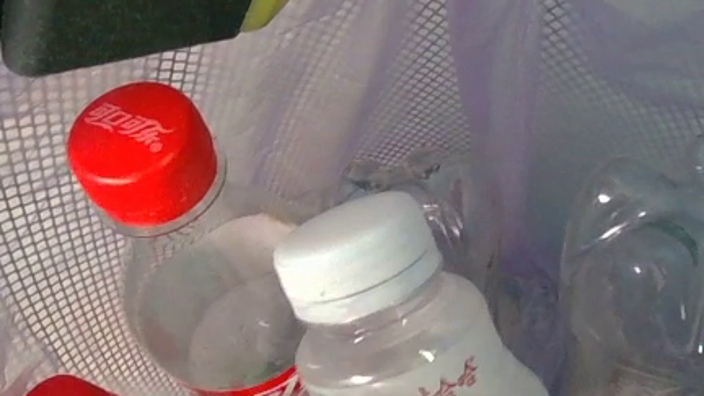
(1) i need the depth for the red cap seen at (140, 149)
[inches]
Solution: 5.3 inches.
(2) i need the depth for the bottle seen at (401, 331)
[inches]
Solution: 6.1 inches.
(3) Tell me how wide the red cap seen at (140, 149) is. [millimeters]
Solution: roughly 29 millimeters
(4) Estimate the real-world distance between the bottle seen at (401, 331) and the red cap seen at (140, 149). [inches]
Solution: Estimated: 2.9 inches.
